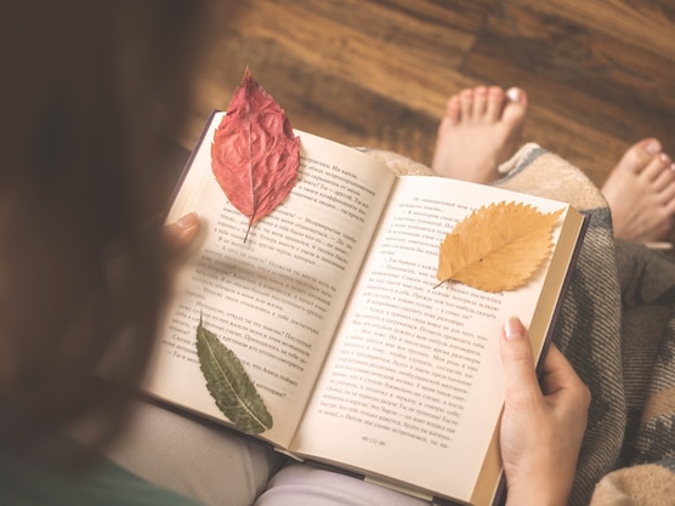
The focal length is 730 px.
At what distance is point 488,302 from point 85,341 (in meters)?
0.37

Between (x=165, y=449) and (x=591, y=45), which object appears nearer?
(x=165, y=449)

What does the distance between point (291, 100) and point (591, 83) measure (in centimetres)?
49

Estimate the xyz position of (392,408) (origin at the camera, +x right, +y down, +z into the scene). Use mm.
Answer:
(51, 142, 666)

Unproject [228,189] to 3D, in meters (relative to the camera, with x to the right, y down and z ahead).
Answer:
(-0.11, -0.06, 0.74)

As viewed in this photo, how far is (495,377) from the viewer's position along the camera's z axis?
66 centimetres

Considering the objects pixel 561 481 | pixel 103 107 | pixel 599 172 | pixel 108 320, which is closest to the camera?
pixel 103 107

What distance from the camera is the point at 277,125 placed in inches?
29.5

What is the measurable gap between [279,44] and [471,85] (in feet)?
1.07

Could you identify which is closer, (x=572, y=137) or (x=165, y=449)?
(x=165, y=449)

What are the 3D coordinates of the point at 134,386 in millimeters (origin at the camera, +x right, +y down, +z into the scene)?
(-139, 91, 497)

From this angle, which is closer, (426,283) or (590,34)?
(426,283)

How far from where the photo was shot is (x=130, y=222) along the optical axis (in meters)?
0.39

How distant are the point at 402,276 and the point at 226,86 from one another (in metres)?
0.60

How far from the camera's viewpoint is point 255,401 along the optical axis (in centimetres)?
68

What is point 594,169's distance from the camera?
46.3 inches

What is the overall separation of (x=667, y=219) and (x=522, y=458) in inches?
24.3

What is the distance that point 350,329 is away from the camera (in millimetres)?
711

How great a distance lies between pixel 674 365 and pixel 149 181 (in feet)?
2.15

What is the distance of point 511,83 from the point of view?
1.19m

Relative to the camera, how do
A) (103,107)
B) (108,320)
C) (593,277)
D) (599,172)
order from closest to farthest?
(103,107) → (108,320) → (593,277) → (599,172)

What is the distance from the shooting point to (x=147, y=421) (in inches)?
27.5

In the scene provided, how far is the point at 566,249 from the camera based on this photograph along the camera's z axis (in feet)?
2.27
